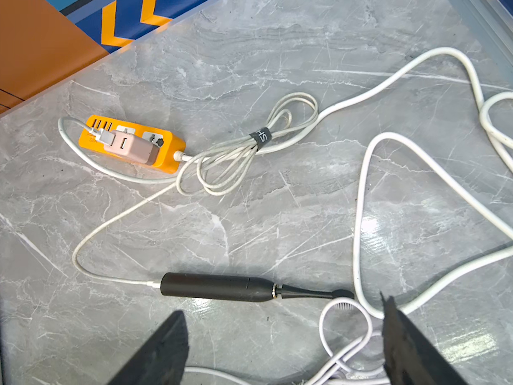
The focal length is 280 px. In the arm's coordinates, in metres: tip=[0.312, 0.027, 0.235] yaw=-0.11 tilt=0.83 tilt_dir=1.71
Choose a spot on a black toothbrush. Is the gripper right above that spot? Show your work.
Black toothbrush: at (235, 288)
Where the gripper would land: (342, 287)
Error right in the picture ~ -0.116 m
Error up in the picture ~ -0.002 m
Picture right, in the arm's axes = (cos(yaw), sin(yaw)) = (cos(-0.11), sin(-0.11)) = (0.994, -0.110)
Picture up, in the arm's axes = (-sin(yaw), cos(yaw)) = (0.110, 0.994)
Move = error right * picture right + error up * picture up = -0.116 * (0.994, -0.110) + (-0.002) * (0.110, 0.994) = (-0.116, 0.011) m
Target = tip + move = (0.312, 0.027) + (-0.116, 0.011) = (0.196, 0.038) m
Length of the move = sqrt((-0.116)**2 + 0.011**2) = 0.117 m
Lined up (within 0.02 m)? 0.117 >= 0.02, so no
